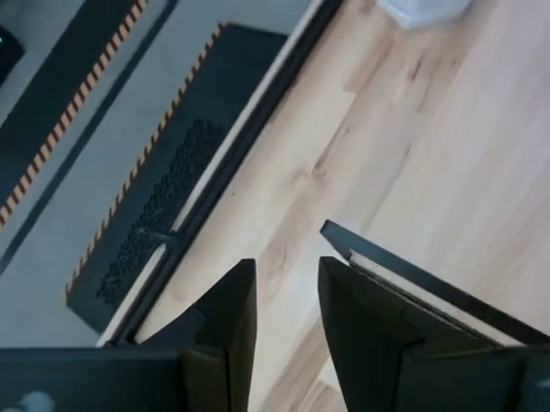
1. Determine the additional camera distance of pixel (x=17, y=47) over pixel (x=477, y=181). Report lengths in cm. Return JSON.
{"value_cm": 186.8}
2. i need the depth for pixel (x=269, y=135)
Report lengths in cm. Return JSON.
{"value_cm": 52.2}
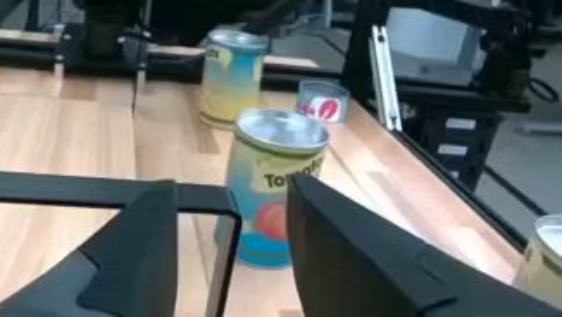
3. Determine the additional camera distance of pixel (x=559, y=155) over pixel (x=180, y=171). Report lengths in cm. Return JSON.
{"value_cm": 317.4}
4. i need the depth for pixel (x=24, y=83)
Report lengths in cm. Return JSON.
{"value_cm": 64.5}
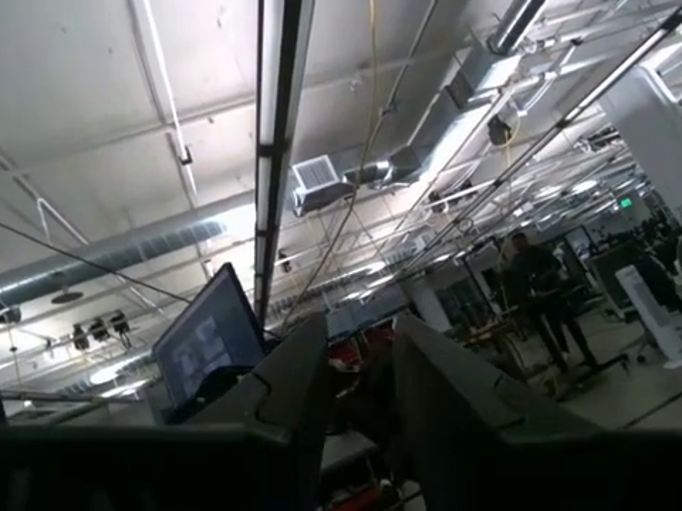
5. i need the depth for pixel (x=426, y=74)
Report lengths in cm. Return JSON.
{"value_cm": 366.9}
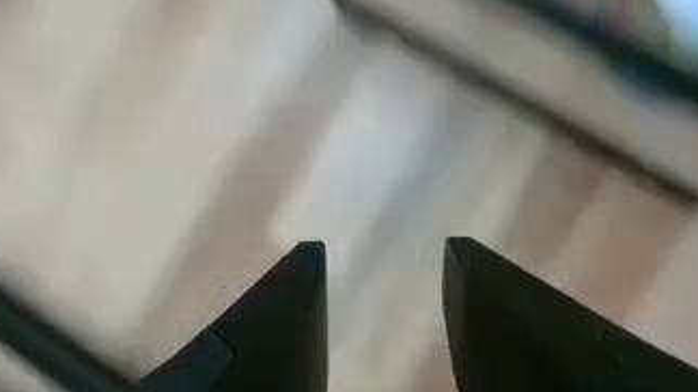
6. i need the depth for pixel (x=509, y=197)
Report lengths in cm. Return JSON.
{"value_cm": 35.8}
